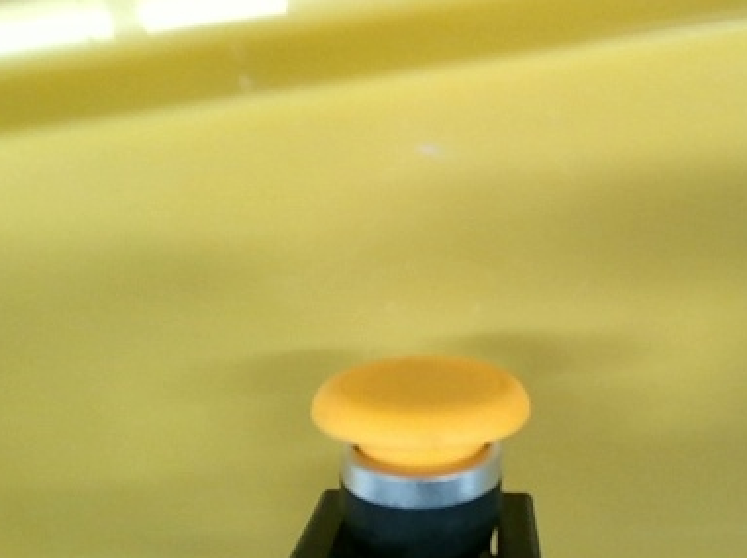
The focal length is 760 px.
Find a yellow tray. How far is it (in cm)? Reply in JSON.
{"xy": [736, 163], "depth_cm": 18.3}
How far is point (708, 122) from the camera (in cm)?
18.1
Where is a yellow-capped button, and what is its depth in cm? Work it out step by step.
Location: (418, 414)
Edges: (312, 416), (528, 416)
Apparent size = 528 - 312 = 216 px
Actual size ≈ 3.7 cm
Depth = focal length * actual size / apparent size = 760 * 3.7 / 216 = 13.0 cm
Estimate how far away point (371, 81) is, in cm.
17.4
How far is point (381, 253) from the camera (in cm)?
18.4
